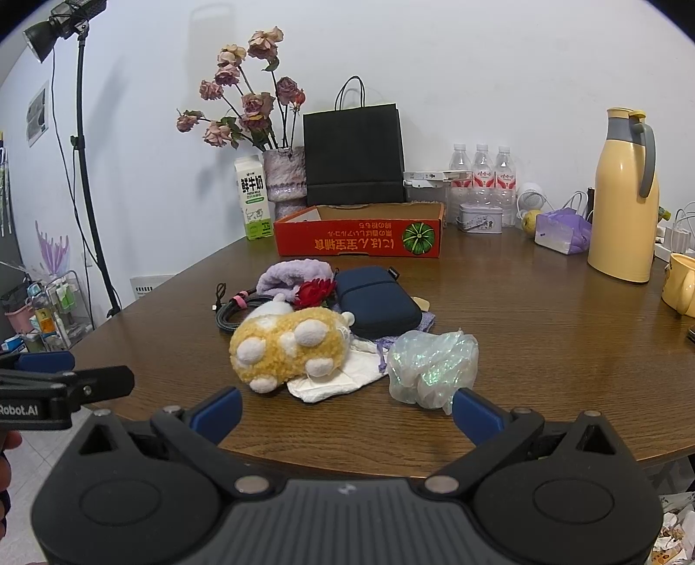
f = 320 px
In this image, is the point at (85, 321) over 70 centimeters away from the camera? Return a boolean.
true
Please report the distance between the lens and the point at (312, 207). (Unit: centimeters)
78.2 centimeters
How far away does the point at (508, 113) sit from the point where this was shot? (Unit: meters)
0.670 meters
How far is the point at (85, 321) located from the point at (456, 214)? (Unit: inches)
77.2 inches
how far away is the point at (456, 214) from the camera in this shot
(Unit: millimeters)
791 millimeters
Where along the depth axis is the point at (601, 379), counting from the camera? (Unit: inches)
8.9 inches
